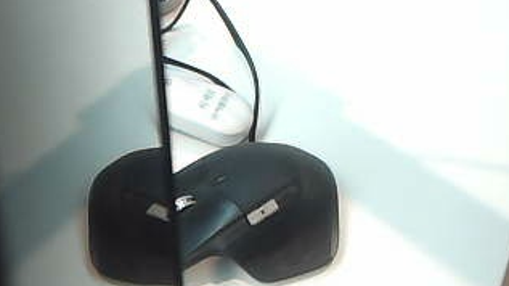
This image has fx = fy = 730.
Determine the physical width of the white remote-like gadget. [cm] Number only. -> 5.6
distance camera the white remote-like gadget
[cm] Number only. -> 45.0
